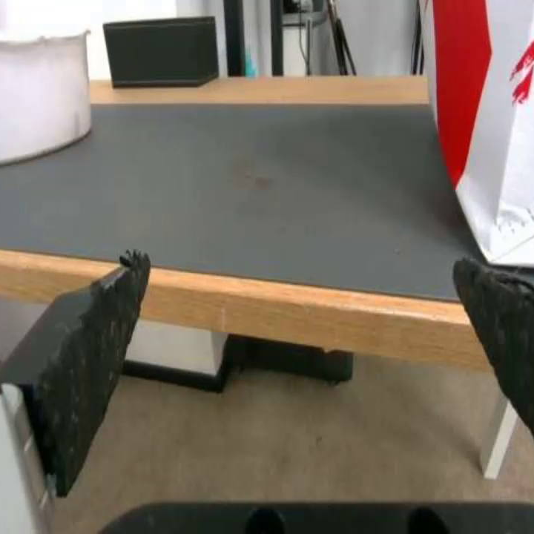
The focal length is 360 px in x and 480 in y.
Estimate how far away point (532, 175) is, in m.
0.190
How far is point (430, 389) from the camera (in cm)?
118.4
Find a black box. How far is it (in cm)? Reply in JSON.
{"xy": [170, 53], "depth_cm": 72.5}
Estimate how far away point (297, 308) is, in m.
0.207
